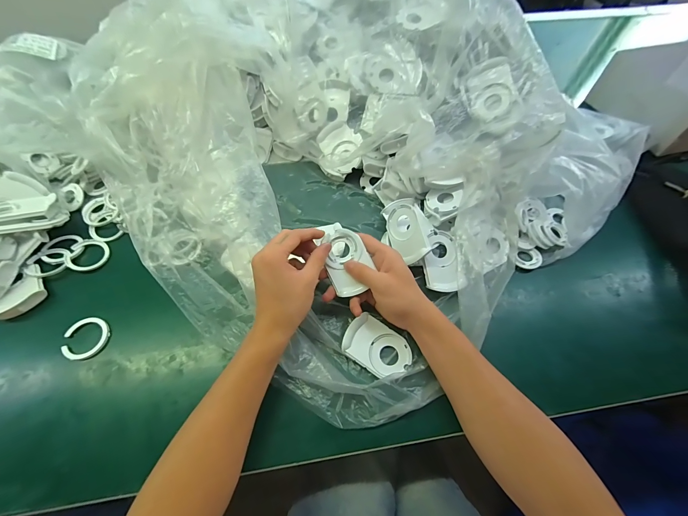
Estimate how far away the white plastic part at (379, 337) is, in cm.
36.5
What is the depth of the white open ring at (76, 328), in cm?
36.8
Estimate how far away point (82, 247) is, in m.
0.42
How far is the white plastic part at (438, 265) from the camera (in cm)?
41.2
